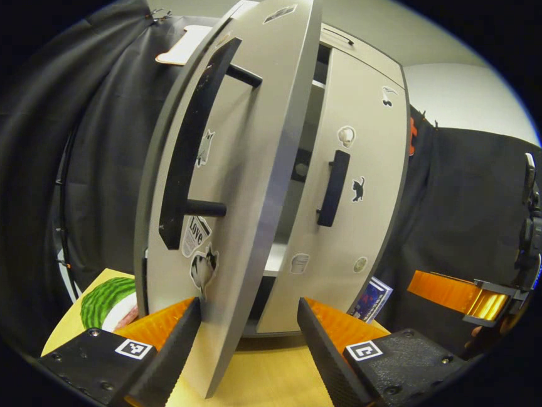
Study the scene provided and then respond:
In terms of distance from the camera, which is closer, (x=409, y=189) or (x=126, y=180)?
(x=126, y=180)

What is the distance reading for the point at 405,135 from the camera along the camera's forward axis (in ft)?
1.21

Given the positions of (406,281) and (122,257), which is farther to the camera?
(406,281)

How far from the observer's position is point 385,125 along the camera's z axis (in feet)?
1.14

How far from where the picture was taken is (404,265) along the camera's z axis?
79.1 cm

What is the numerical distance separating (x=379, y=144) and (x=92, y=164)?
0.75 metres

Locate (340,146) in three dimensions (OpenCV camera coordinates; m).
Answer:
(0.122, -0.114, 0.324)

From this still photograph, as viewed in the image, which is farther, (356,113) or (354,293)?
(354,293)

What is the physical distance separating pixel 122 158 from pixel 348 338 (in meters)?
0.71

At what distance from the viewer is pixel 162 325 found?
0.08 m

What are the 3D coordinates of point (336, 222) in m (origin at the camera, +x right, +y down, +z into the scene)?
(0.120, 0.037, 0.350)

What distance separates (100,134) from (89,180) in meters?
0.17

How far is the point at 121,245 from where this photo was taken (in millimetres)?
544

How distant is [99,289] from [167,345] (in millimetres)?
461

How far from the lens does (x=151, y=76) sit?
0.47 meters

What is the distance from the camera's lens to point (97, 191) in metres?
0.46

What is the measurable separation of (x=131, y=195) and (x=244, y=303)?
0.62 m

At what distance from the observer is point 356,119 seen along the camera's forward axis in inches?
12.74

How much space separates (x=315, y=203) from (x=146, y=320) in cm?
30.1

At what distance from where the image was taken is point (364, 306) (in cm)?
56.5

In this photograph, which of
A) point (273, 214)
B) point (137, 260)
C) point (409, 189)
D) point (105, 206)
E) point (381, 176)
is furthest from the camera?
point (409, 189)

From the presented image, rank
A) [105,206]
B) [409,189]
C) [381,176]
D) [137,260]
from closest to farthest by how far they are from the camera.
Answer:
1. [137,260]
2. [381,176]
3. [105,206]
4. [409,189]

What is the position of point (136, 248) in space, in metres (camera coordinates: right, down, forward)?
(-0.224, 0.084, 0.273)
